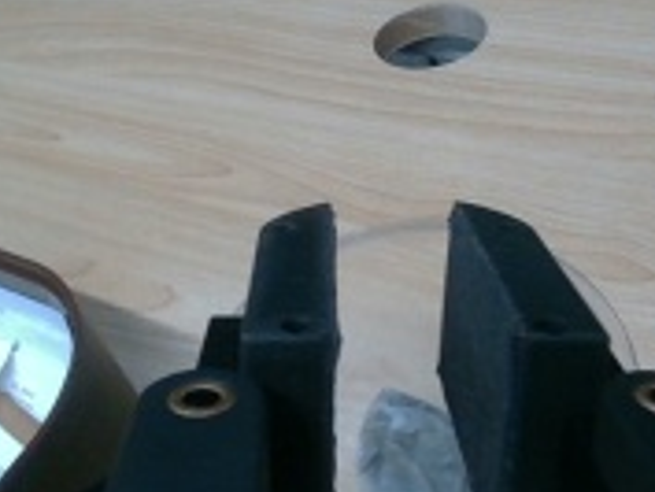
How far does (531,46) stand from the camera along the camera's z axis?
334mm

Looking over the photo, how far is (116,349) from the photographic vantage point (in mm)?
270

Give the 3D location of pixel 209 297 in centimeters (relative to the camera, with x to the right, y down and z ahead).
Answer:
(-4.1, 1.8, 27.7)

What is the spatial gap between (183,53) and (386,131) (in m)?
0.132

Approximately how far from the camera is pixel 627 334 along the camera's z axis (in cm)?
23.1

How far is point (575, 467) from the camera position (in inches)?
3.15

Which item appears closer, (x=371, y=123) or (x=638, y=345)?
(x=638, y=345)

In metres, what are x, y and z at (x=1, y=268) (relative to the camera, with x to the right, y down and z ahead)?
(-0.091, 0.006, 0.222)

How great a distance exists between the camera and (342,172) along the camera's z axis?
30.6 centimetres

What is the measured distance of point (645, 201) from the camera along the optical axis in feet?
0.864

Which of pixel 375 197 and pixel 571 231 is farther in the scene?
pixel 375 197

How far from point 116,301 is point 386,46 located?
175mm

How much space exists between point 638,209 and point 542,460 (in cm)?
20.1

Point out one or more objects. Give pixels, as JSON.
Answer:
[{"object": "tea bag", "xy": [416, 482]}]

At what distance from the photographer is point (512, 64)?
0.329 meters

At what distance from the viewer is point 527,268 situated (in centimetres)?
8.9

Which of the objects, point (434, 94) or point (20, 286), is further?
point (434, 94)

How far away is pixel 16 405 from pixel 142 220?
0.353ft
